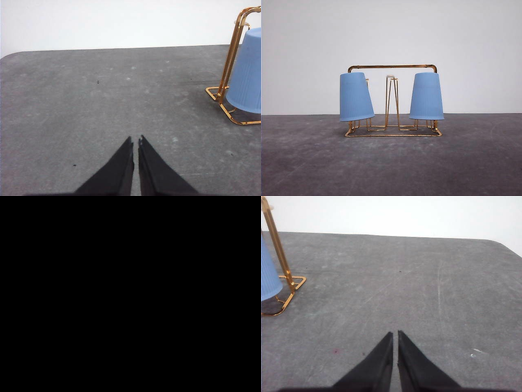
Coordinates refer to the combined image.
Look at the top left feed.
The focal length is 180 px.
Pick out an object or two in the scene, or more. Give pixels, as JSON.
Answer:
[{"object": "rack", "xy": [226, 73]}]

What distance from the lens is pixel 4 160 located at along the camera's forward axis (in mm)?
261

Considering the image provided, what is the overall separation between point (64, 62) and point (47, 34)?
16.0cm

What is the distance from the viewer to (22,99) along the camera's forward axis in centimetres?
40.0

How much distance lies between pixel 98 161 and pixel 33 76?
361 millimetres

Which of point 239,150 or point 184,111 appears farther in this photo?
point 184,111

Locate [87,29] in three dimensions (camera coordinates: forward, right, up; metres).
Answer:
(0.662, -0.173, 0.244)

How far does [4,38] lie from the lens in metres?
0.67

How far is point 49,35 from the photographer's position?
667 mm

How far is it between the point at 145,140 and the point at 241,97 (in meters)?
0.23

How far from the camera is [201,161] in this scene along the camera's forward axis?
0.836 feet

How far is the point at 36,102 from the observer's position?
38.8 cm

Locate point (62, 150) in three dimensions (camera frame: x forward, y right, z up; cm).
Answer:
(27.5, -10.9, -7.9)

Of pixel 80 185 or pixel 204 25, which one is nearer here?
pixel 80 185

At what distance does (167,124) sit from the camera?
323 millimetres

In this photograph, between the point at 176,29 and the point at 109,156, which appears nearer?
the point at 109,156

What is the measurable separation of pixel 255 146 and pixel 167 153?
0.13 metres

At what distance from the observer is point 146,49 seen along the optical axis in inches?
27.43
